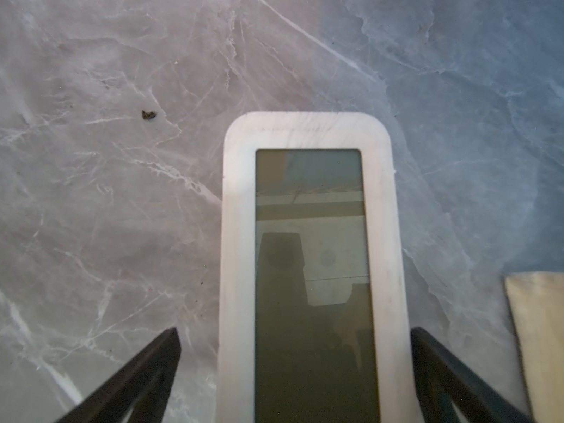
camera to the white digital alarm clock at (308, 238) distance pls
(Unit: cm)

10.1 cm.

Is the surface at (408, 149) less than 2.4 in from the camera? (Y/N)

N.

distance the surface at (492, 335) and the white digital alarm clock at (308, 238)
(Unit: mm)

120 mm.

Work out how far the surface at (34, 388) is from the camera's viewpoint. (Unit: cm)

13.4 cm.

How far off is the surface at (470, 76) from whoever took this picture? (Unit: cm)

15.1 cm.

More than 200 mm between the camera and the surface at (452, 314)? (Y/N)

N.

